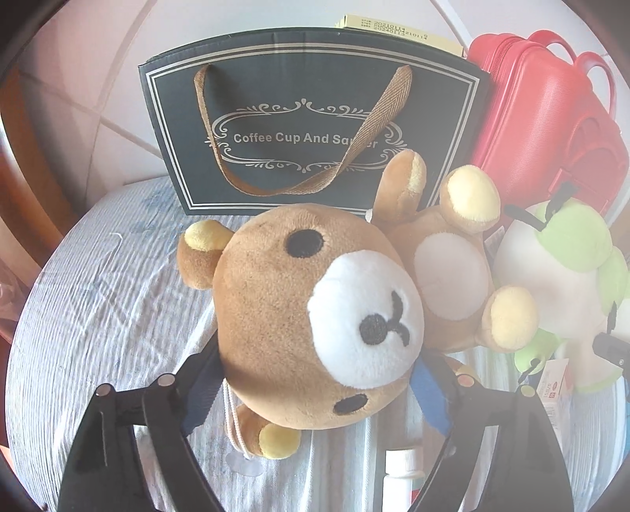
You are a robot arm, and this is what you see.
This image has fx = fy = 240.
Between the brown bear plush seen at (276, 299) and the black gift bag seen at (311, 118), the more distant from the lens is the black gift bag.
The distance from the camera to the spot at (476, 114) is thirteen centimetres.
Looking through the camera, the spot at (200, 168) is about nineteen centimetres away.
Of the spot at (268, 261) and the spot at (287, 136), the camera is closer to the spot at (268, 261).
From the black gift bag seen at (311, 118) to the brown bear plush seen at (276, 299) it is fourteen centimetres.
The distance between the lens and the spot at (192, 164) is nineteen centimetres.
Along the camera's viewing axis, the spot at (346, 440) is thirteen centimetres out.
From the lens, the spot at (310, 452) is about thirteen centimetres away.
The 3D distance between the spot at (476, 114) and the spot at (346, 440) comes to twenty-six centimetres.
